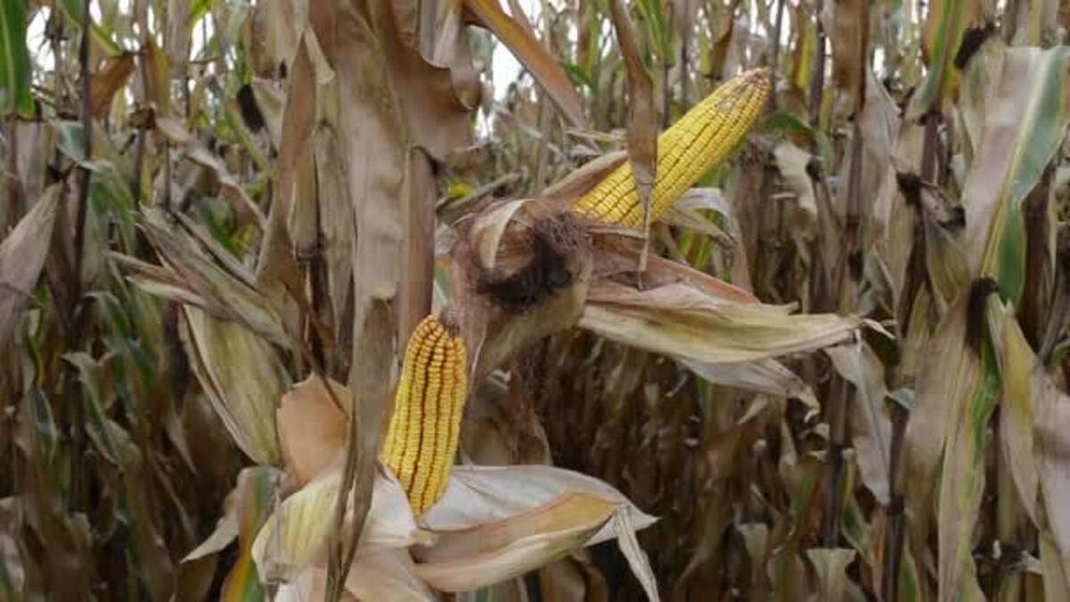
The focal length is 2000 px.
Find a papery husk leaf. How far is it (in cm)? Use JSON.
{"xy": [706, 325], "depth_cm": 155.5}
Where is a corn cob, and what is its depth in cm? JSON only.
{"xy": [427, 413], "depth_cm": 133.9}
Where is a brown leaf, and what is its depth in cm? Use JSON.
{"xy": [312, 426], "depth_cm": 136.2}
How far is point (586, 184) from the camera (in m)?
1.642
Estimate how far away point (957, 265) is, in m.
1.670
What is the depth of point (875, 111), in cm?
197.5
